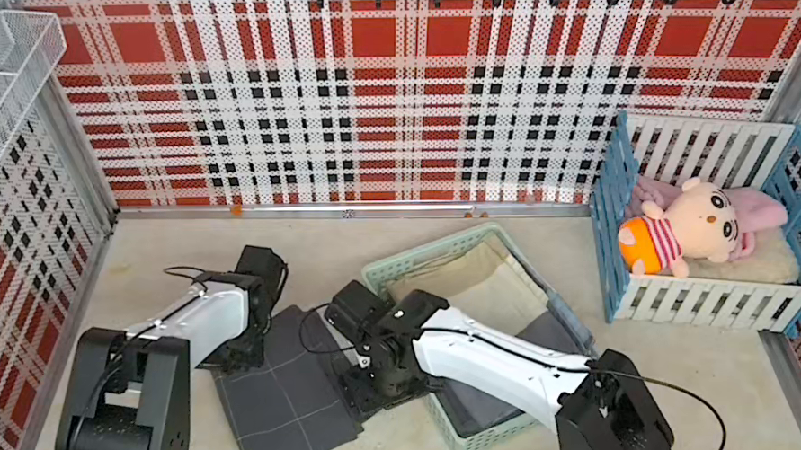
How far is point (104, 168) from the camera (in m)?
1.207
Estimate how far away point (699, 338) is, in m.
1.060
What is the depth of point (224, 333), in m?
0.702
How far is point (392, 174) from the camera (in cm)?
125.5
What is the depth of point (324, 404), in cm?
95.6
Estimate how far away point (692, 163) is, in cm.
114.5
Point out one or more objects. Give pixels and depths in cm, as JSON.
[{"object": "blue white toy crib", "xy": [780, 155], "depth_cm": 111.3}, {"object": "pink plush doll", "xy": [677, 224], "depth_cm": 98.7}, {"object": "cream fluffy crib mattress", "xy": [771, 257], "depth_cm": 104.9}]
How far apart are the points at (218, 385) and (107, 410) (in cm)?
40.7
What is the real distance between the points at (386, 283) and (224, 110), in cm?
41.1
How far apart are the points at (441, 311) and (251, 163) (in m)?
0.662
